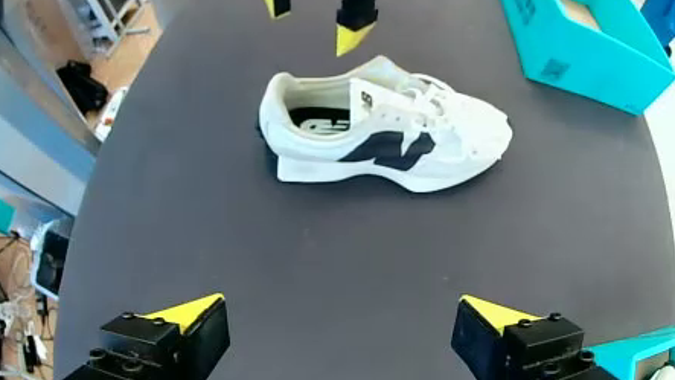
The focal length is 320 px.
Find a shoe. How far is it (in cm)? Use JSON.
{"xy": [384, 121], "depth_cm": 29.3}
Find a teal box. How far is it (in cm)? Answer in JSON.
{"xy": [570, 61], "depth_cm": 37.8}
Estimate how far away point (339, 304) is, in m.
0.318
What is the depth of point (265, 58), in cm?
44.8
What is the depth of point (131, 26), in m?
1.597
